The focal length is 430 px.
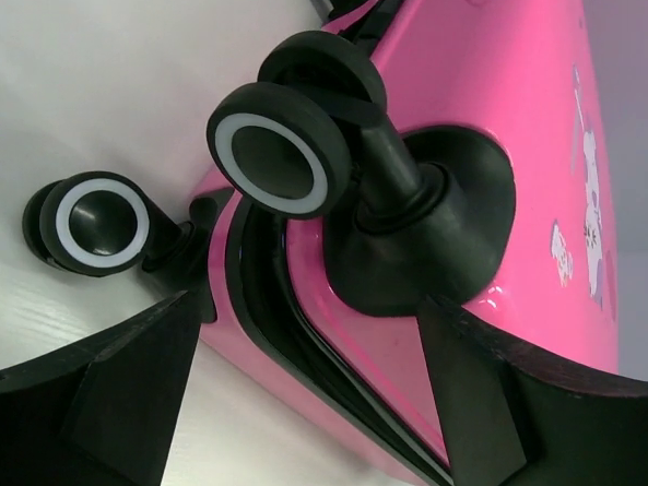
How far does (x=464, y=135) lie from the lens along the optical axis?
18.3 centimetres

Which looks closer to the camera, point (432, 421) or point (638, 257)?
point (432, 421)

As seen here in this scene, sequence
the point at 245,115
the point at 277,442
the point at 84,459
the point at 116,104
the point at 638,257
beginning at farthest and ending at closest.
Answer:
1. the point at 638,257
2. the point at 277,442
3. the point at 116,104
4. the point at 245,115
5. the point at 84,459

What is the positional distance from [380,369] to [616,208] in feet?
2.479

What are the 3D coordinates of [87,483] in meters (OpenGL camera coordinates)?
(-0.044, -0.045, -0.079)

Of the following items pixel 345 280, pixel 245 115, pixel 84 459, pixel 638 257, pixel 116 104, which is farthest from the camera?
pixel 638 257

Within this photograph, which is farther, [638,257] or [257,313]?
[638,257]

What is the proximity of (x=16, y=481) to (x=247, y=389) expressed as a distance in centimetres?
28.7

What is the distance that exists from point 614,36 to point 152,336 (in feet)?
1.895

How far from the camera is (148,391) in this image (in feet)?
0.335

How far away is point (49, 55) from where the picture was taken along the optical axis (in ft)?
0.766

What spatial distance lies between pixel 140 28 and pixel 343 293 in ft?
0.728

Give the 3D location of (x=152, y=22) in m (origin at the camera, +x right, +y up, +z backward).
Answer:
(-0.114, 0.147, -0.283)

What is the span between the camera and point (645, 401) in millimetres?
44

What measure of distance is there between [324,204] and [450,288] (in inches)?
2.45

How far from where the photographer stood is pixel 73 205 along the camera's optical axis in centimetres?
20.0

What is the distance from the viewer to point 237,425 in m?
0.329

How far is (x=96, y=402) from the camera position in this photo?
80mm

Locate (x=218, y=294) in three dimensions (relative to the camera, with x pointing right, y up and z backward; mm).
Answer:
(-55, -27, -223)

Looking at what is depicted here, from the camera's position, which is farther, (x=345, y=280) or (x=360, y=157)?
(x=345, y=280)

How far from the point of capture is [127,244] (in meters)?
0.217

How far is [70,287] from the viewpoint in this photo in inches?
9.36

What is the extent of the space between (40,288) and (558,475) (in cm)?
24.8
